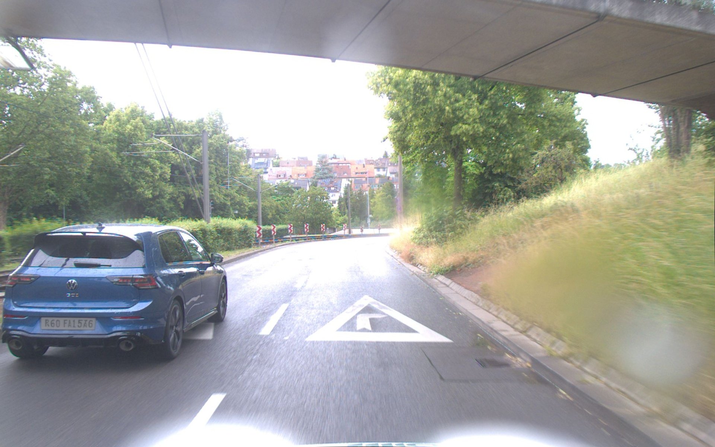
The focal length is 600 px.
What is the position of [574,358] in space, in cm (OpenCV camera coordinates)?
(222, 139, 633)

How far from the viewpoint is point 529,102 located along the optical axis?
21.1 metres

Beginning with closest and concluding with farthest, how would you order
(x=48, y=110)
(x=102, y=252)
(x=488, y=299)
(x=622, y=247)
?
(x=102, y=252), (x=622, y=247), (x=488, y=299), (x=48, y=110)

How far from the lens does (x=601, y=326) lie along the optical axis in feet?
20.6

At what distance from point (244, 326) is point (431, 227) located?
12.8 m

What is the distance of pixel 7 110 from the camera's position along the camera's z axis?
43.1 metres

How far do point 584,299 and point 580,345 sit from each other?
51.2 inches

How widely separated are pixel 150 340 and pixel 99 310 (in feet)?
1.86

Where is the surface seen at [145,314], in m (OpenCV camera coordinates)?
(-2.06, 0.85, 5.69)

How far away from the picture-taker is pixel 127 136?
179 ft

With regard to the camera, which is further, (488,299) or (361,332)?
(488,299)

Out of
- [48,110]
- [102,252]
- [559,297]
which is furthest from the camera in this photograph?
[48,110]

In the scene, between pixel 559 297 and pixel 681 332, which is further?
pixel 559 297

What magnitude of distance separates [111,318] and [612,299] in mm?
4782

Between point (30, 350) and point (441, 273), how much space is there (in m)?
11.3

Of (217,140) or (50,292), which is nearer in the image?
(50,292)

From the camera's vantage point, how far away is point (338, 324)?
368 inches

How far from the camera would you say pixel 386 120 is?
65.1ft

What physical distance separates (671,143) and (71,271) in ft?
77.0

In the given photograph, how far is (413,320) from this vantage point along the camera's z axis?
388 inches

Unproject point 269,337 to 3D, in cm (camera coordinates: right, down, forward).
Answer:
(-128, 153, 823)

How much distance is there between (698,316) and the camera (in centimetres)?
485

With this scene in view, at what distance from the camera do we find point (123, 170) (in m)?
57.3
